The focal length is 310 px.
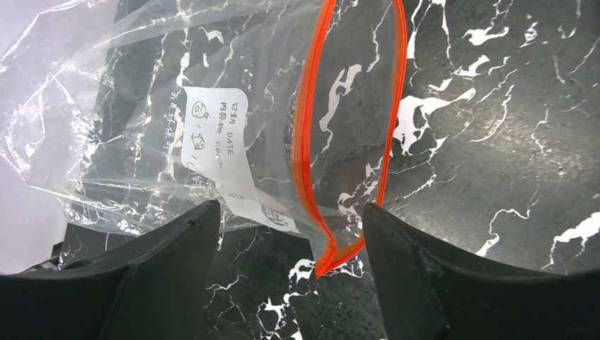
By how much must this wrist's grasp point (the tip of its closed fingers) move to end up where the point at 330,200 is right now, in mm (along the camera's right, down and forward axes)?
(30, 3, 88)

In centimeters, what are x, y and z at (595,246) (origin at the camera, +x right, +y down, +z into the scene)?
(18.8, 4.6, 18.9)

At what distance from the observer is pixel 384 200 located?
0.736 ft

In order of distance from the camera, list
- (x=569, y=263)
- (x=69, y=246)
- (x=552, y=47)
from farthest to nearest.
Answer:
(x=69, y=246) → (x=569, y=263) → (x=552, y=47)

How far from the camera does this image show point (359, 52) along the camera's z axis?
8.16 inches

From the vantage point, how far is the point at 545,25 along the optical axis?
173 millimetres

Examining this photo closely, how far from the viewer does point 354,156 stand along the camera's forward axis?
22.4cm

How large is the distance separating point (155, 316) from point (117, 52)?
26.6 centimetres

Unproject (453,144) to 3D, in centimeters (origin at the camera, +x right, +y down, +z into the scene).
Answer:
(10.6, -1.9, 20.2)

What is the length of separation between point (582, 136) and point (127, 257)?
0.241 meters

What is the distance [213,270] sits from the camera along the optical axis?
29.0cm

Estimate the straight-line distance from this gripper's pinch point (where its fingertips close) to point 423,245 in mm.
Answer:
72

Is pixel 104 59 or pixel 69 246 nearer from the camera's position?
pixel 104 59

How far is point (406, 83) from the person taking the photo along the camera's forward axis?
203mm

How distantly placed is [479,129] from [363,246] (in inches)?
4.51

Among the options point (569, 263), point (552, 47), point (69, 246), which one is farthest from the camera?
point (69, 246)

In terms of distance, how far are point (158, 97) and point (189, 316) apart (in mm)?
213

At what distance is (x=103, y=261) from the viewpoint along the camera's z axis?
0.075 meters

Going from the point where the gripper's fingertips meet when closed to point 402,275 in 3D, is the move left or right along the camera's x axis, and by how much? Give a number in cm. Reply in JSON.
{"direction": "right", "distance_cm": 3.6}

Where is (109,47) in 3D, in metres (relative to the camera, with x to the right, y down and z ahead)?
(-0.166, -0.112, 0.271)

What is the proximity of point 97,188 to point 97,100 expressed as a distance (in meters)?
0.089

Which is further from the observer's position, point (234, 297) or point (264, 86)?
point (234, 297)

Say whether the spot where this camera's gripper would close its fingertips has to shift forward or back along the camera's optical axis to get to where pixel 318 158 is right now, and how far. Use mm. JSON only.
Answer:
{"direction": "forward", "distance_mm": 84}

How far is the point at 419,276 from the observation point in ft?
0.274

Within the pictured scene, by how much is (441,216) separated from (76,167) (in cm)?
34.7

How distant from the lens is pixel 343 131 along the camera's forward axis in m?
0.223

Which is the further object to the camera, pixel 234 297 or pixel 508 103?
pixel 234 297
